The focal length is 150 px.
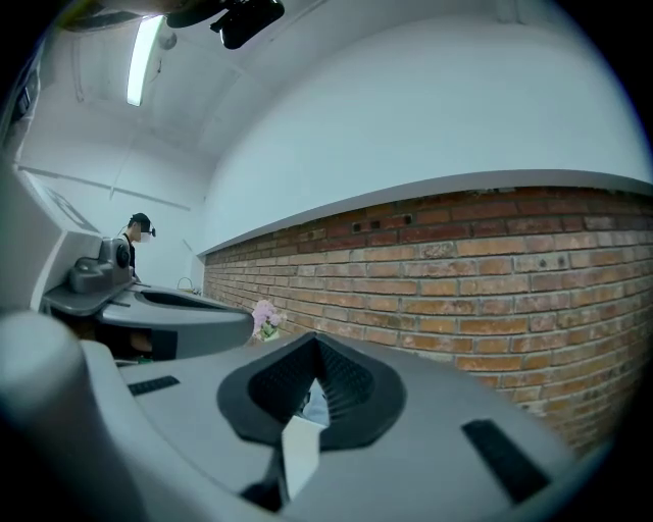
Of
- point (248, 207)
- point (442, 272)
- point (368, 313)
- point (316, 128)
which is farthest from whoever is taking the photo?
point (248, 207)

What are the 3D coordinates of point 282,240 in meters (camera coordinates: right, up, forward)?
(-0.223, 0.120, 0.873)

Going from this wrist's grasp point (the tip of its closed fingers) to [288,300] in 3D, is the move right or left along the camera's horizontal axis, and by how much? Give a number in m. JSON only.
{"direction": "left", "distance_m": 0.161}

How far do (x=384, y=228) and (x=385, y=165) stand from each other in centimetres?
21.7

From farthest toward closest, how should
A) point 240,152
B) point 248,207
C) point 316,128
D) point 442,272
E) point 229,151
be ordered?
1. point 229,151
2. point 240,152
3. point 248,207
4. point 316,128
5. point 442,272

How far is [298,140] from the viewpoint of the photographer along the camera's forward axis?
0.698 m

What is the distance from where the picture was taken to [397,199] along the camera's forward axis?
456 mm

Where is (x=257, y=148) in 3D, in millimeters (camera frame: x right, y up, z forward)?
(-508, 911, 1033)

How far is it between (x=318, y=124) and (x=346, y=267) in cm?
71.5

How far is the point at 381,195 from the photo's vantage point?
44.1 cm

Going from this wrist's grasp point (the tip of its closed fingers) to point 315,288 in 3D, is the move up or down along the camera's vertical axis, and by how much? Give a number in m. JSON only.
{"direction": "down", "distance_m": 0.069}

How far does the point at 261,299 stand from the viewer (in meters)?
0.925

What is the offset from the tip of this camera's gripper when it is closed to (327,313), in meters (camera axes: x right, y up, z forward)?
(0.034, -0.169, 0.519)

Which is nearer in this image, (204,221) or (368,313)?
(368,313)

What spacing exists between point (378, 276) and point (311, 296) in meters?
0.312

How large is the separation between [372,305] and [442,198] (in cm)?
43.9

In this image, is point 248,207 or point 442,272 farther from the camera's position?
point 248,207

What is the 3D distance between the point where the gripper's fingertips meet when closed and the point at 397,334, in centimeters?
47.2

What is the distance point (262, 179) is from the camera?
85.4 cm

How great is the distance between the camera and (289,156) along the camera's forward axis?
0.722 metres

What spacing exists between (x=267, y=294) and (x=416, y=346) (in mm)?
792

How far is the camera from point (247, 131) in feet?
4.546

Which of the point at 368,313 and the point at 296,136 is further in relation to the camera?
the point at 296,136

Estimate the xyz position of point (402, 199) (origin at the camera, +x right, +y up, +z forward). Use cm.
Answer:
(26.9, 20.2, 45.1)

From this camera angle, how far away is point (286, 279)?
0.808 meters

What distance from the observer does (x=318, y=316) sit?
2.126 ft

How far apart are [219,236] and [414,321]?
1.480 m
